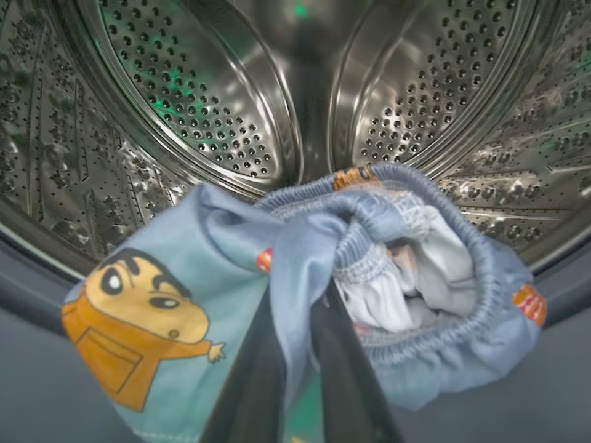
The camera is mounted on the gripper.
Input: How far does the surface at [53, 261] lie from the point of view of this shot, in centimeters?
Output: 16.5
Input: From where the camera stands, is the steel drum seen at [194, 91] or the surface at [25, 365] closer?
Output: surface at [25, 365]
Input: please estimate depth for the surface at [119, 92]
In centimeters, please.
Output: 40.1
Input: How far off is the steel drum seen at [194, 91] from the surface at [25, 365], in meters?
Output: 0.360
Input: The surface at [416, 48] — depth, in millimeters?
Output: 336
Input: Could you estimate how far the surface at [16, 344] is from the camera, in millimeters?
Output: 132
